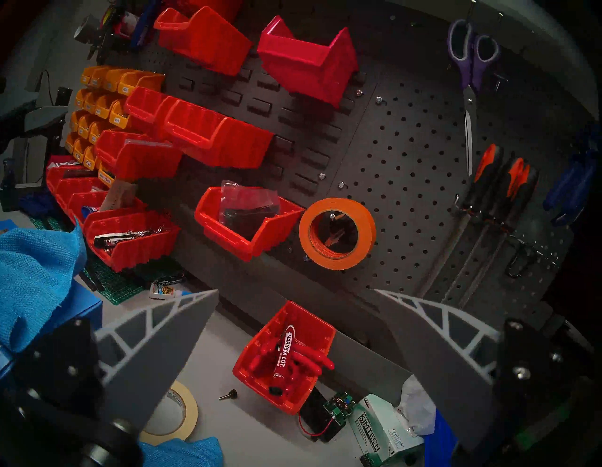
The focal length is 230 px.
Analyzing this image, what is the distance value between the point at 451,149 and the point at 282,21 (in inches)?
12.31

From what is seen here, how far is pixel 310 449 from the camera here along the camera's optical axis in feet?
1.065

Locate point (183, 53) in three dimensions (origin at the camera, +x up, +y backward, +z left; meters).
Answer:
(0.308, -0.341, 0.197)

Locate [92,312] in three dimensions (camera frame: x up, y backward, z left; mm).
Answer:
(-67, -161, 170)

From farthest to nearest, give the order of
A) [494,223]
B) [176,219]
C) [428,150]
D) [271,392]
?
[176,219] > [428,150] > [494,223] > [271,392]

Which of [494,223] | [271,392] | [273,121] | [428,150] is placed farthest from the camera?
[273,121]

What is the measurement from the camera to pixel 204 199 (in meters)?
0.312

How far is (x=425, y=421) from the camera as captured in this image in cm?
32.5

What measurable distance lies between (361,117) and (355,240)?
206mm

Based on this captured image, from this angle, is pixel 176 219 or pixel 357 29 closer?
pixel 357 29

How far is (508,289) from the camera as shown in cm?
31.6

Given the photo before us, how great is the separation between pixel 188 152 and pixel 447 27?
18.41 inches

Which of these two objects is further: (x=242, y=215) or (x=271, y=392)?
(x=242, y=215)

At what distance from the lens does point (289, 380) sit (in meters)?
0.292

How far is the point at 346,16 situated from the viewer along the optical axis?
0.346 meters

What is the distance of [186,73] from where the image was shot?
18.84 inches

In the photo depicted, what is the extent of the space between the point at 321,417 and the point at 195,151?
0.475 meters

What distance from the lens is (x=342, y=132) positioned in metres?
0.382

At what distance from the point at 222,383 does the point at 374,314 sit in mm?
303

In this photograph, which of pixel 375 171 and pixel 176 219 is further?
pixel 176 219

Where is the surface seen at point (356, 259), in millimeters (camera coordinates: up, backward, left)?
(-41, -338, -88)

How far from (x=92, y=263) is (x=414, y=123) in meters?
0.740

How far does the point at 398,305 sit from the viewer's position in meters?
0.089
